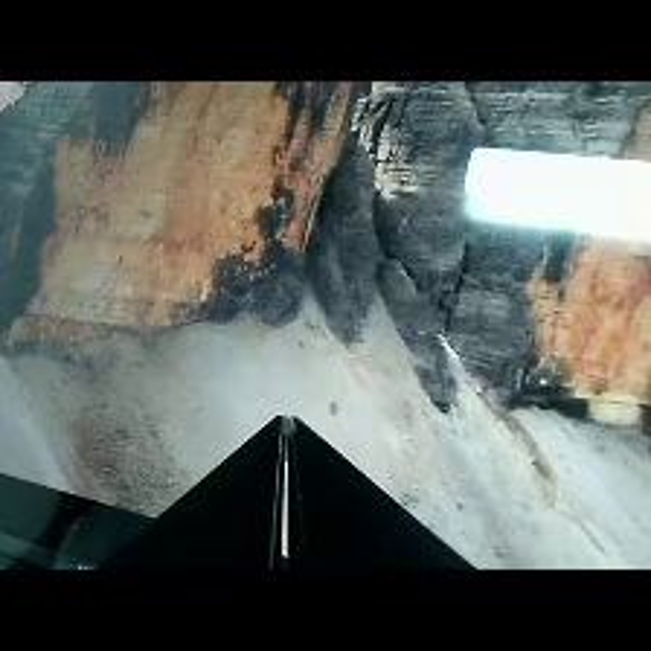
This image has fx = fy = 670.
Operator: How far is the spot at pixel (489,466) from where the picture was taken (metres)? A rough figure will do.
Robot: 0.42 m.
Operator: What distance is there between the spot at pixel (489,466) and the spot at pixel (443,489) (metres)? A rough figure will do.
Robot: 0.03 m.
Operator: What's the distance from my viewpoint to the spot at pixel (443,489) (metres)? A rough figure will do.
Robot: 0.43 m.
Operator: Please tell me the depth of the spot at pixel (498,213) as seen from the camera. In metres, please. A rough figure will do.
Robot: 0.43 m.
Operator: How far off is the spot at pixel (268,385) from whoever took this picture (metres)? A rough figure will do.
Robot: 0.48 m.
